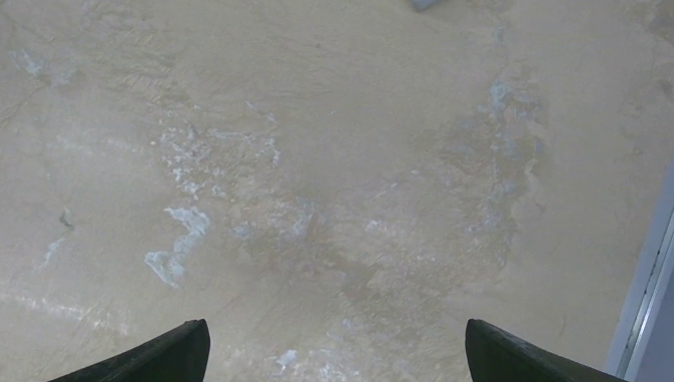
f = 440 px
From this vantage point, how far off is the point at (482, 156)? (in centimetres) 33.6 cm.
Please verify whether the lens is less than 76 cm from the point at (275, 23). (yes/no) Yes.
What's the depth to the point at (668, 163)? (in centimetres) 34.7 cm.
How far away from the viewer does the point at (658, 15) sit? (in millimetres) 348 mm.
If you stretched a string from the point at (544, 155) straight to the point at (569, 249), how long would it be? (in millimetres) 77 mm.
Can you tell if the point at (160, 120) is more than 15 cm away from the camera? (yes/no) Yes.
